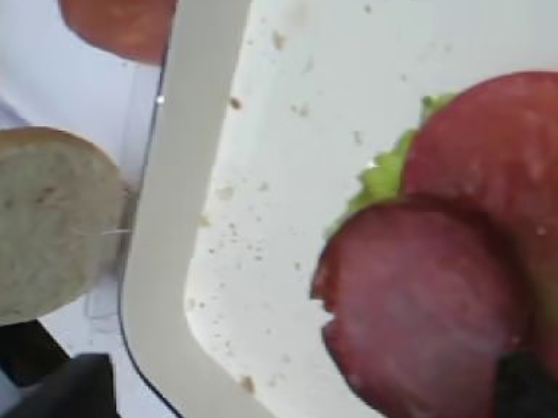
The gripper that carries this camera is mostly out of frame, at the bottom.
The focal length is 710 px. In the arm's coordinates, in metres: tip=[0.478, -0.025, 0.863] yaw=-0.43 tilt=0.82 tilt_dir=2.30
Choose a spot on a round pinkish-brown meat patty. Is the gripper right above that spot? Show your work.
Round pinkish-brown meat patty: pixel (422, 314)
Going straight down, the gripper lands at: (463, 352)
Offset right in the picture ≈ -0.010 m
Offset up in the picture ≈ 0.007 m
Picture right, in the arm's axes = (cos(yaw), sin(yaw)) = (cos(-0.43), sin(-0.43)) = (0.909, -0.417)
Picture up, in the arm's axes = (-sin(yaw), cos(yaw)) = (0.417, 0.909)
Move = offset right × picture right + offset up × picture up = -0.010 × (0.909, -0.417) + 0.007 × (0.417, 0.909) = (-0.006, 0.011) m
New position = tip + move = (0.478, -0.025) + (-0.006, 0.011) = (0.472, -0.014) m
Distance to move = √((-0.006)² + 0.011²) = 0.013 m
Lined up (within 0.02 m)? 0.013 < 0.02, so yes
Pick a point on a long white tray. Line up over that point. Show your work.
Long white tray: pixel (188, 251)
Going straight down, the gripper lands at: (463, 352)
Offset right in the picture ≈ -0.142 m
Offset up in the picture ≈ 0.004 m
Picture right, in the arm's axes = (cos(yaw), sin(yaw)) = (cos(-0.43), sin(-0.43)) = (0.909, -0.417)
Picture up, in the arm's axes = (-sin(yaw), cos(yaw)) = (0.417, 0.909)
Move = offset right × picture right + offset up × picture up = -0.142 × (0.909, -0.417) + 0.004 × (0.417, 0.909) = (-0.127, 0.063) m
New position = tip + move = (0.478, -0.025) + (-0.127, 0.063) = (0.351, 0.038) m
Distance to move = √((-0.127)² + 0.063²) = 0.142 m
Lined up before moving (within 0.02 m)? 0.142 ≥ 0.02, so no
